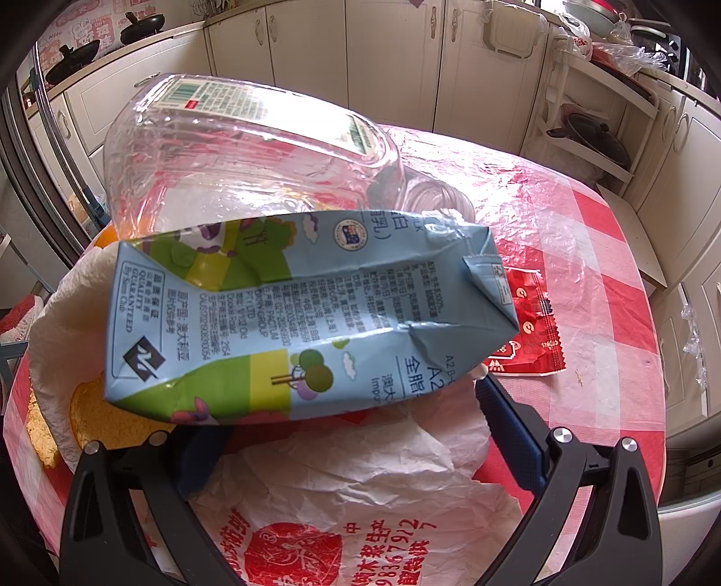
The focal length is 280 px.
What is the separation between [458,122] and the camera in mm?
864

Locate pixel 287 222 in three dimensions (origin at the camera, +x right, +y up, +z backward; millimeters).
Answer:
(-21, 23, -77)

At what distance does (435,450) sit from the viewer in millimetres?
76

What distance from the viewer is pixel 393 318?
0.078 metres

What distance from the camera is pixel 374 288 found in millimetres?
80

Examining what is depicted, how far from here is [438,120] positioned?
2.927ft

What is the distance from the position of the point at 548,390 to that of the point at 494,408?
45 millimetres

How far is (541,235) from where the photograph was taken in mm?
163

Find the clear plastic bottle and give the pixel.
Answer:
(253,149)

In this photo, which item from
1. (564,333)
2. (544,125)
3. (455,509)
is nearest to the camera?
(455,509)

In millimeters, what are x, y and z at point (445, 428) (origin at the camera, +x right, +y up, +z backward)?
(29, -43, -85)

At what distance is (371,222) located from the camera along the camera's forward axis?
0.276 ft

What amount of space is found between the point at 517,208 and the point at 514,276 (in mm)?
75

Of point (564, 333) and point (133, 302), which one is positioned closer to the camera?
point (133, 302)

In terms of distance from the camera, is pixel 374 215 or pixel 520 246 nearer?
pixel 374 215

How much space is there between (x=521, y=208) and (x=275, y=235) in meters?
0.188

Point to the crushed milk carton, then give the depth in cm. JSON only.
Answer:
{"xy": [297, 310], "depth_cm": 7.2}

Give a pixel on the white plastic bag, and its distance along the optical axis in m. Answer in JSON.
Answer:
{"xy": [360, 486], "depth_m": 0.071}

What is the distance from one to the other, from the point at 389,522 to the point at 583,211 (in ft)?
0.902

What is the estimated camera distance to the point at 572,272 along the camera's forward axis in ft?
0.476
